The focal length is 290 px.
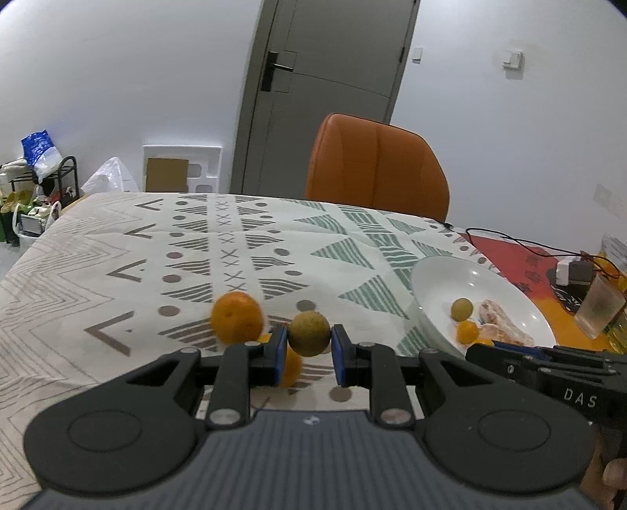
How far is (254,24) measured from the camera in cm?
115.3

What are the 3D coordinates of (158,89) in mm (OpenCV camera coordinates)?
(-831, -935, 1219)

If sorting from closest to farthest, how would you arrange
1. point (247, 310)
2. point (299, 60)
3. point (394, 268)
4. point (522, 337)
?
point (247, 310) → point (522, 337) → point (394, 268) → point (299, 60)

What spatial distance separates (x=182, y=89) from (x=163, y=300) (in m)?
1.517

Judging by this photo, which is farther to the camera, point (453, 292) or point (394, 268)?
point (394, 268)

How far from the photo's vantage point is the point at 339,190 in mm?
718

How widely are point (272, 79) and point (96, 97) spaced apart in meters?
1.030

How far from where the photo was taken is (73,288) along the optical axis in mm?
215

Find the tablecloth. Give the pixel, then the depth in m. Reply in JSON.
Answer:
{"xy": [117, 255], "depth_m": 0.277}

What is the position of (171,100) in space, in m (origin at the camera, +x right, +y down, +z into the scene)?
(-0.759, -0.879, 1.279)

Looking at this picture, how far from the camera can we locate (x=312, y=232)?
40.7 centimetres

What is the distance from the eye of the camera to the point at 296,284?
296mm

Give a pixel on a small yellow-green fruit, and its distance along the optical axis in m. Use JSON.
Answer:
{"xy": [309, 334], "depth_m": 0.142}

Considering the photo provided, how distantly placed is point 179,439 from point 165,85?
1713 mm

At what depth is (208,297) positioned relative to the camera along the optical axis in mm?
252

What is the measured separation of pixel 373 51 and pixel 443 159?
2.644 ft

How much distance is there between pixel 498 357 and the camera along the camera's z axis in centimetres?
15.7

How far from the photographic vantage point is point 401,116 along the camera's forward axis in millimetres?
1526

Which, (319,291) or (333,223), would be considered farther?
(333,223)
